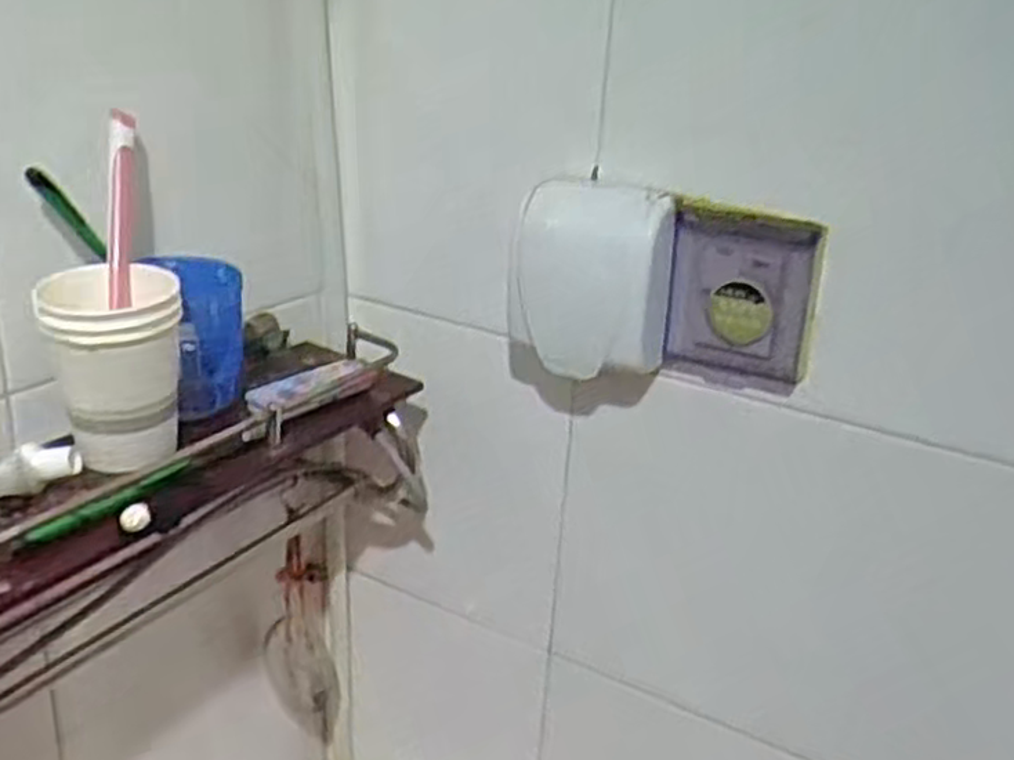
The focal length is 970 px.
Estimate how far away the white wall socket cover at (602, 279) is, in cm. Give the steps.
Edges: (589, 178), (589, 380)
True size ~ 12.7 cm
Apparent size = 380 - 178 = 202 px
Depth = focal length * true size / apparent size = 970 * 12.7 / 202 = 61.0 cm
